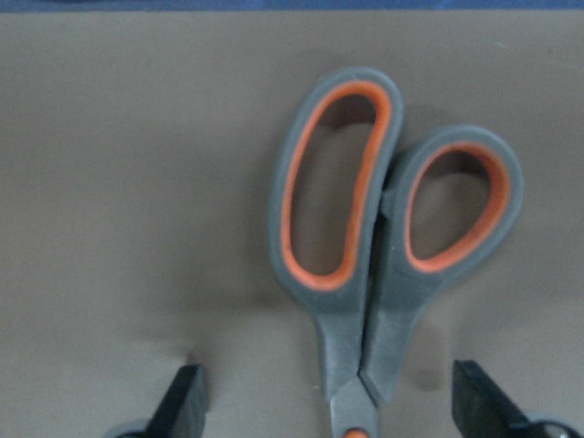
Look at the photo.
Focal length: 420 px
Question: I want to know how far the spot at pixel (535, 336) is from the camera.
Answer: approx. 0.150 m

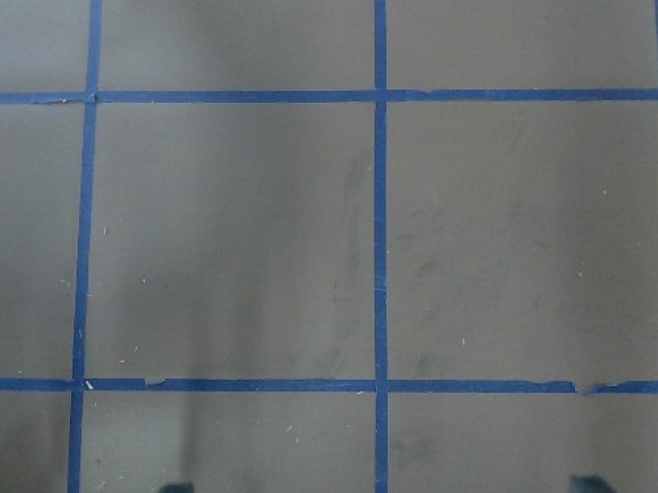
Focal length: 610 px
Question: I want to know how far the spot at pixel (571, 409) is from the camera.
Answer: approx. 0.480 m

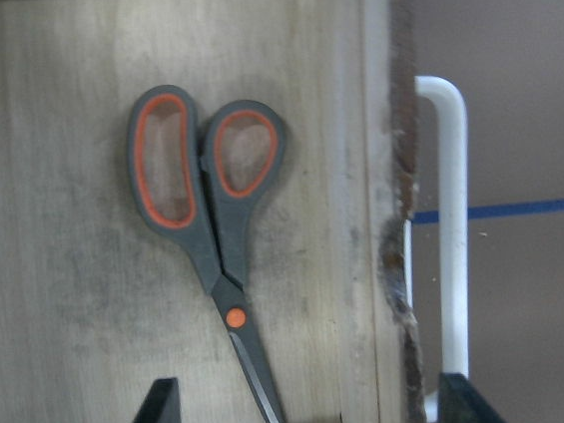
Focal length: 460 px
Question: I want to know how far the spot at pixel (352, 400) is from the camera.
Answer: approx. 0.238 m

